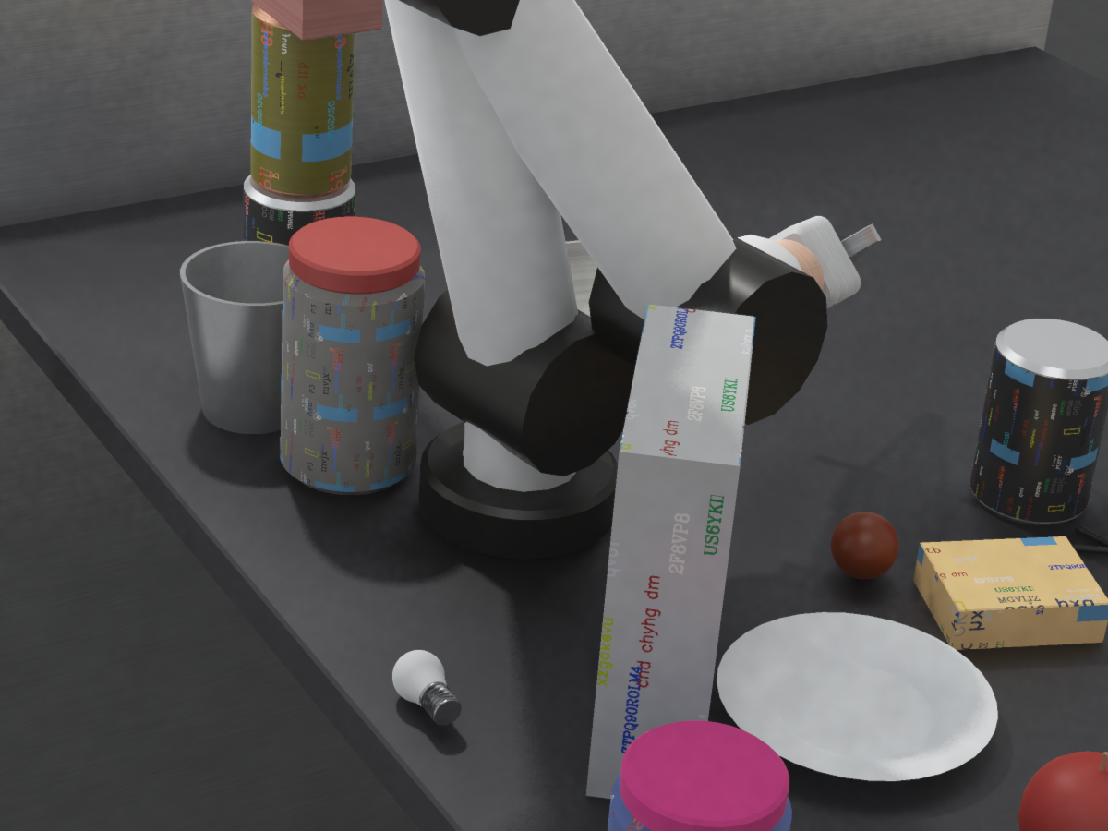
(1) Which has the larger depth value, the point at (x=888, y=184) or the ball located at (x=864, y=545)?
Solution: point at (x=888, y=184)
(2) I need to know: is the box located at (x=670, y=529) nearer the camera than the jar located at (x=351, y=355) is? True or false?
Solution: True.
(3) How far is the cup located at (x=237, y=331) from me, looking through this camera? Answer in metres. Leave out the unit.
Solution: 1.45
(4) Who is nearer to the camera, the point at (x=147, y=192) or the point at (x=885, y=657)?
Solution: point at (x=885, y=657)
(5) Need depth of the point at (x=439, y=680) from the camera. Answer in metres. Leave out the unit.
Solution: 1.25
